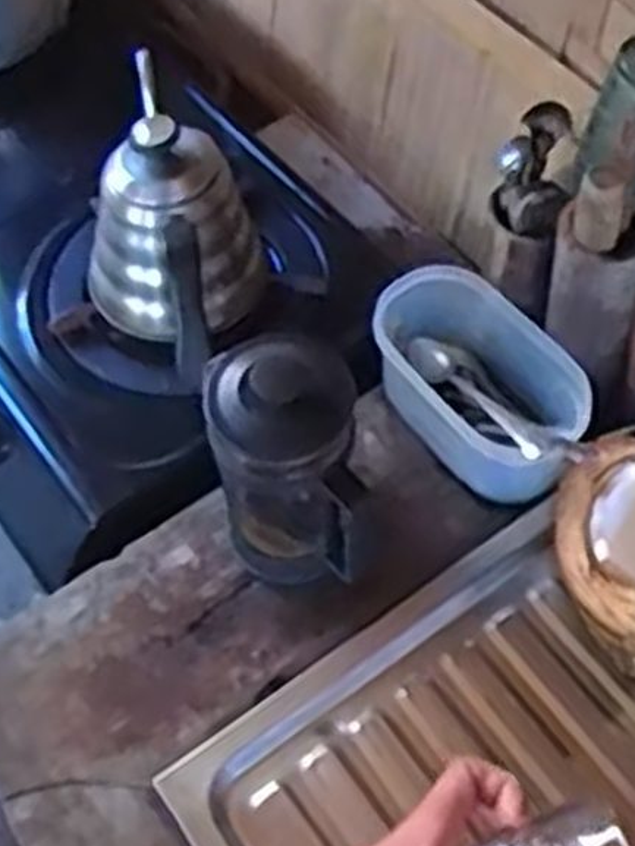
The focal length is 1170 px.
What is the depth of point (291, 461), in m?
0.70
